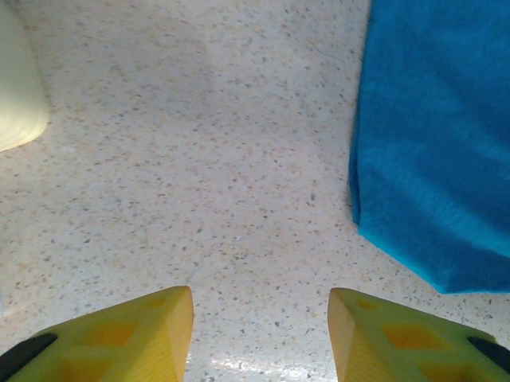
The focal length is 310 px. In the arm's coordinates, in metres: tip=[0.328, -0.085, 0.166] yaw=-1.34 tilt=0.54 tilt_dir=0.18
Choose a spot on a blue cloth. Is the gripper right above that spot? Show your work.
Blue cloth: pixel (438, 143)
Spot straight below the gripper: (254, 245)
Error right in the image ≈ 0.148 m
Error up in the image ≈ 0.081 m
Image right, in the arm's axes = (cos(yaw), sin(yaw)) = (cos(-1.34), sin(-1.34)) = (0.229, -0.973)
Image up, in the arm's axes = (-sin(yaw), cos(yaw)) = (0.973, 0.229)
Move = error right × image right + error up × image up = 0.148 × (0.229, -0.973) + 0.081 × (0.973, 0.229) = (0.113, -0.125) m
New position = tip + move = (0.328, -0.085) + (0.113, -0.125) = (0.441, -0.210) m
Length of the move = √(0.113² + (-0.125)²) = 0.169 m
Lined up (within 0.02 m)? 0.169 ≥ 0.02, so no
